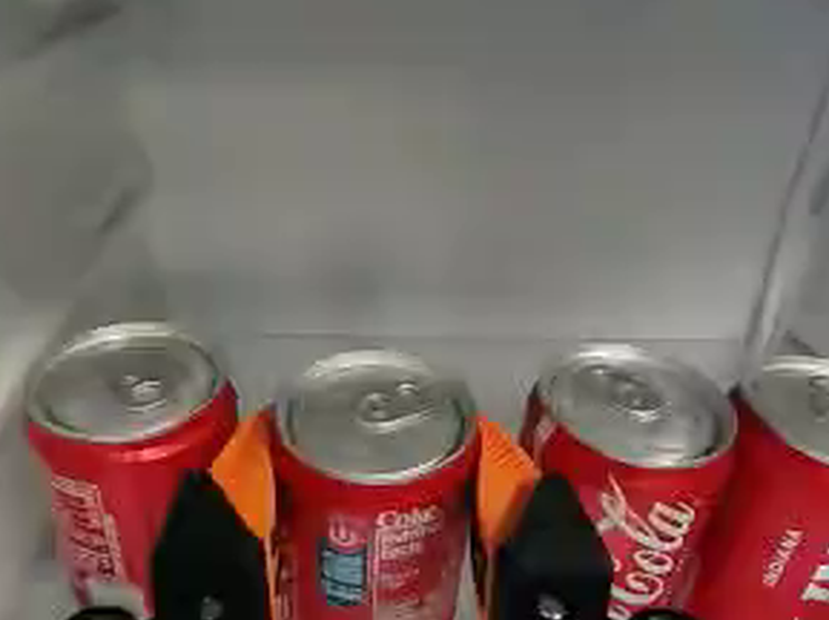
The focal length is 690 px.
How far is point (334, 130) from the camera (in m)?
0.364
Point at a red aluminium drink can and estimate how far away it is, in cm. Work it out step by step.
Location: (626, 423)
Edge pixels: (586, 344), (696, 565)
Apparent size = √((696 - 586)² + (565 - 344)²) = 247 px
Physical size ≈ 6.8 cm
Depth = focal length · physical size / apparent size = 690 · 6.8 / 247 = 19.0 cm
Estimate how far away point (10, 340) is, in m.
0.227
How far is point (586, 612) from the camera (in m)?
0.125
